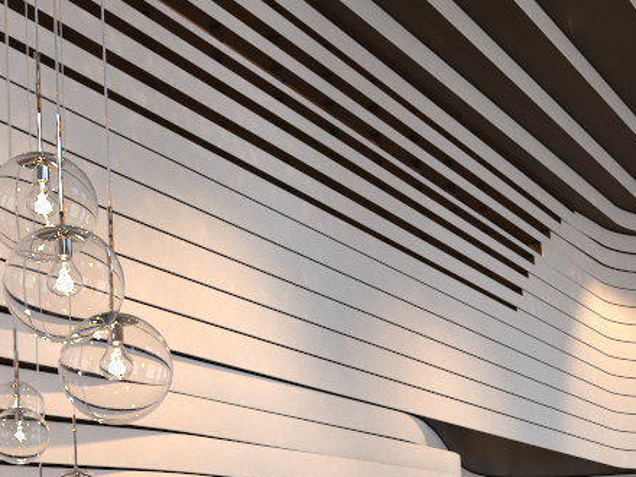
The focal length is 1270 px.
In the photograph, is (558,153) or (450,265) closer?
(450,265)

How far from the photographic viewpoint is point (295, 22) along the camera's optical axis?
766cm

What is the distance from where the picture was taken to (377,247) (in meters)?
7.84

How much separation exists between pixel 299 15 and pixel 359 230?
1.25m

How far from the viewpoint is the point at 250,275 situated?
6462 millimetres

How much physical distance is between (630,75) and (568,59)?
3.31ft

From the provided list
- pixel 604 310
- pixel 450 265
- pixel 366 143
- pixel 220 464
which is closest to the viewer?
pixel 220 464

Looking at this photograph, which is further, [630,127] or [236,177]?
[630,127]

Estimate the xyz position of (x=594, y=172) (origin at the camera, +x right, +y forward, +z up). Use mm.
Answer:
(2457, 11412, 585)

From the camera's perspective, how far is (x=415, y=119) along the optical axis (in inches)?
348

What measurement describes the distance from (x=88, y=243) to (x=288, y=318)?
16.0ft

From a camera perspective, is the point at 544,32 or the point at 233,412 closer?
the point at 233,412

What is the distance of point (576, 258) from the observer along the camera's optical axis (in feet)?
38.1

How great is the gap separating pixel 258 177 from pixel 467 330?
273 centimetres

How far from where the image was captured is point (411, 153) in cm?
872

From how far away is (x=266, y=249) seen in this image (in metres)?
6.65

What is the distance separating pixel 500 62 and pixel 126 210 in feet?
14.2

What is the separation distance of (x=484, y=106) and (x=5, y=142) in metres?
5.18

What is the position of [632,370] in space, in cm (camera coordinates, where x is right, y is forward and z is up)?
(307, 1225, -126)

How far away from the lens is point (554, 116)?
33.4ft

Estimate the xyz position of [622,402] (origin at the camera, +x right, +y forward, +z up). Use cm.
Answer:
(292, 1201, -155)

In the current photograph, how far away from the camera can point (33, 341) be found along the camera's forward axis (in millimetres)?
5027

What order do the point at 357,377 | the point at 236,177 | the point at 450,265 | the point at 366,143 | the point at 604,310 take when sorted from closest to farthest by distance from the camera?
1. the point at 236,177
2. the point at 357,377
3. the point at 366,143
4. the point at 450,265
5. the point at 604,310
